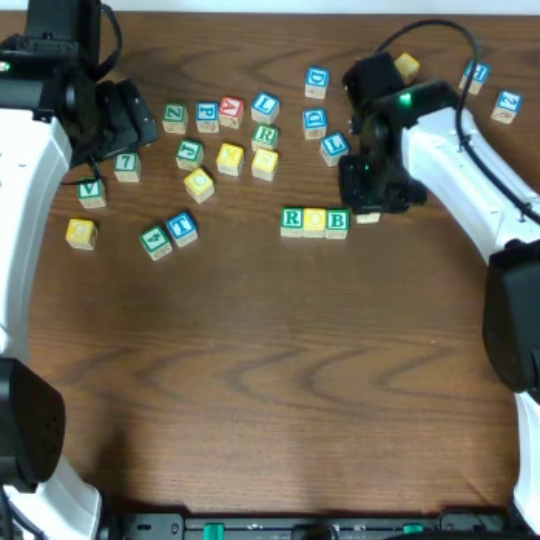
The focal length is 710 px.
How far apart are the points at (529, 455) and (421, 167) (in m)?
0.28
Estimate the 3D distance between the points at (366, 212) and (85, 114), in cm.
39.7
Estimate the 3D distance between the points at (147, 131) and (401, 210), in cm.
32.1
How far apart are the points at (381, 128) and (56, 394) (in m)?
0.38
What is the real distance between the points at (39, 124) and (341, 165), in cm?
42.5
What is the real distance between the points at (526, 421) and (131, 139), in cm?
45.3
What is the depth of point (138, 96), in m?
0.72
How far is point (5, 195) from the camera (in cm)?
46.9
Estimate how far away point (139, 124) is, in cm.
71.6
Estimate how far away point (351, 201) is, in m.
0.83
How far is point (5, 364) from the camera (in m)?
0.42
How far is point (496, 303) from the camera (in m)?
0.54
